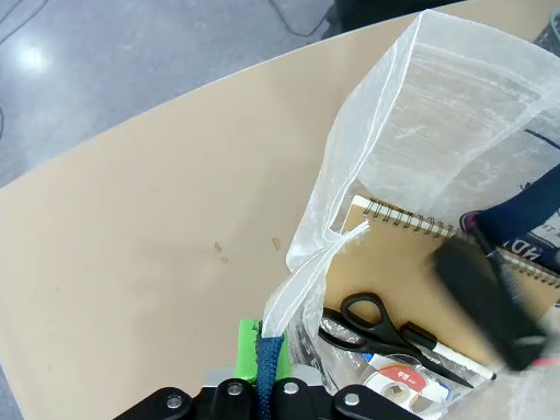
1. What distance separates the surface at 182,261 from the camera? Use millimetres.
It's roughly 388 mm from the lens.
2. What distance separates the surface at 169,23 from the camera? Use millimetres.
Estimated at 1390 mm.
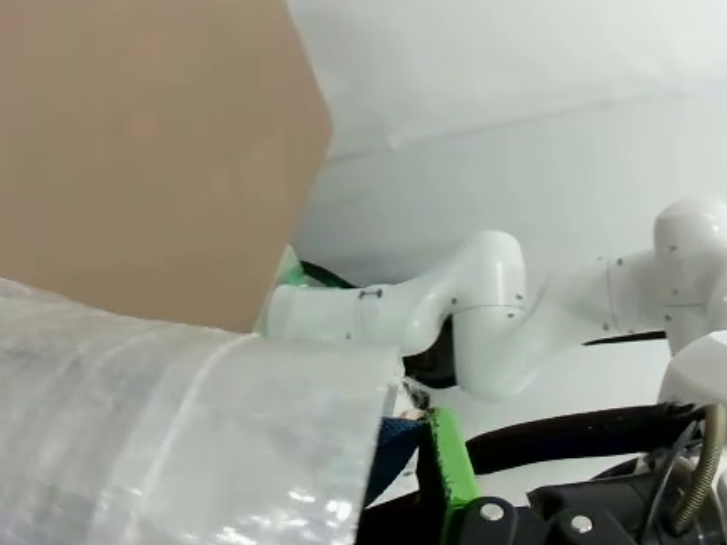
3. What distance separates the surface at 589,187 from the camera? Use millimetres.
It's roughly 1100 mm from the lens.
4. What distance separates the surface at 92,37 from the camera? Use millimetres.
Estimated at 438 mm.
